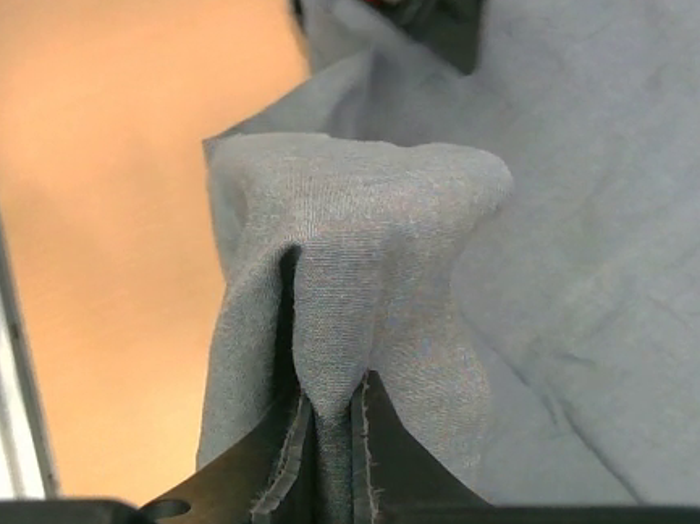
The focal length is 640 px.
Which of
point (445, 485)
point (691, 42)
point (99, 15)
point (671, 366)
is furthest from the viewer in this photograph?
point (99, 15)

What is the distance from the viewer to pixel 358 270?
0.401ft

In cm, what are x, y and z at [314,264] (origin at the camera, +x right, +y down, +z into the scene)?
(-0.7, 0.1, 12.0)

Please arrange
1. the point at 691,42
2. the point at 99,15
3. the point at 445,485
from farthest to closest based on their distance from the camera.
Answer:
the point at 99,15, the point at 691,42, the point at 445,485

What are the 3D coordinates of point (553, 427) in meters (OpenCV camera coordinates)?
(0.116, 0.095, 0.357)

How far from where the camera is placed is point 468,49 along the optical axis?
1.203ft

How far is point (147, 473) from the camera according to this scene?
0.38 metres

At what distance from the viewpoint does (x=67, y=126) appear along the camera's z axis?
48.2 cm

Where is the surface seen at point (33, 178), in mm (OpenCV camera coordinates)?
(-230, -60, 470)

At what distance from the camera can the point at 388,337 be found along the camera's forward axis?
15.4 cm

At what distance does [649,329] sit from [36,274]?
40.0cm

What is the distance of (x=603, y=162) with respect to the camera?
409 millimetres

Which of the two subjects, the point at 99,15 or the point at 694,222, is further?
the point at 99,15

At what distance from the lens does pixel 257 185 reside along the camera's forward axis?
154 millimetres

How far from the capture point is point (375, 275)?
0.13 metres

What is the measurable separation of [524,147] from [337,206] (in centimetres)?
31.6

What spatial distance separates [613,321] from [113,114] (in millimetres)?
375

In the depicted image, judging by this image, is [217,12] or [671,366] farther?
[217,12]

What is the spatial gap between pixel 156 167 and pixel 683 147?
35.3 cm

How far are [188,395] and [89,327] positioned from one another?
85mm

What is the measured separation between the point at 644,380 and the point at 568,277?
7.4cm

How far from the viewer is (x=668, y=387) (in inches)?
14.06
